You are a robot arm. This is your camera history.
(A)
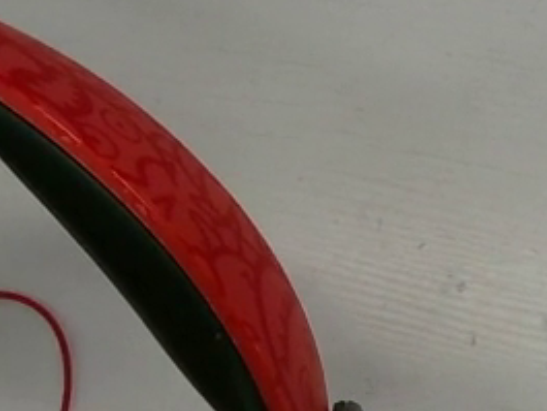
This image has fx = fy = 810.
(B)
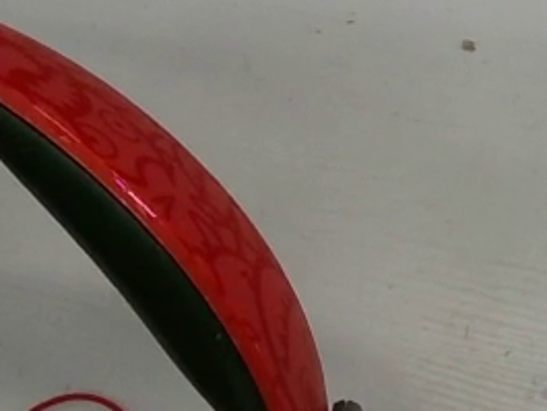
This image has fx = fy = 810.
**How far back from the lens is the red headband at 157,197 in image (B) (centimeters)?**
The camera depth at the red headband at 157,197 in image (B) is 11.0cm.

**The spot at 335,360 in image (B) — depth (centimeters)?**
Measured from the camera, the spot at 335,360 in image (B) is 34.8cm away.

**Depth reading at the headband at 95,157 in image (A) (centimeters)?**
In camera coordinates, the headband at 95,157 in image (A) has a depth of 10.6cm.

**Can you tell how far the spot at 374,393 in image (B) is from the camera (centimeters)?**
Measured from the camera, the spot at 374,393 in image (B) is 34.0cm away.

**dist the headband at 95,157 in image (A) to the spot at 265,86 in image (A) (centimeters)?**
In the real scene, the headband at 95,157 in image (A) and the spot at 265,86 in image (A) are separated by 24.9cm, point to point.

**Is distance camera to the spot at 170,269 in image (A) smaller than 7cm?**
no

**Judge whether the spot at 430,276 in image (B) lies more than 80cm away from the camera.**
no

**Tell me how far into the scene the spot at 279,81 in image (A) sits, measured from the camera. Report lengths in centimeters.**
Looking through the camera, the spot at 279,81 in image (A) is about 35.0cm away.

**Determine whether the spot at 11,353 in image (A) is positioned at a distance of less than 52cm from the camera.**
yes

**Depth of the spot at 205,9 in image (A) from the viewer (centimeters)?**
The distance between the lens and the spot at 205,9 in image (A) is 36.0cm.

